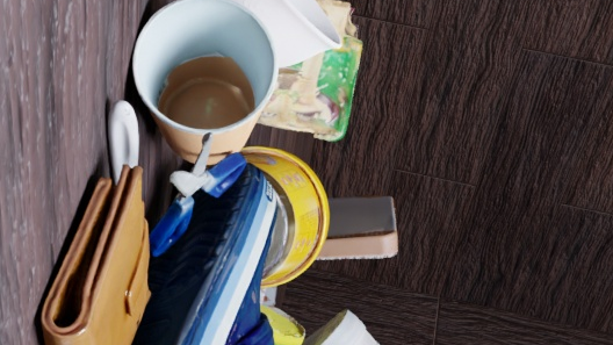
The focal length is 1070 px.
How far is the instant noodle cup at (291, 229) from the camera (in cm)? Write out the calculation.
Edge pixels: (257, 146), (282, 285)
Real span ≈ 11.2 cm
Apparent span = √((282 − 257)² + (285 − 146)²) = 141 px
Distance from the camera = focal length × real span ÷ apparent span = 1070 × 11.2 ÷ 141 = 85.0 cm
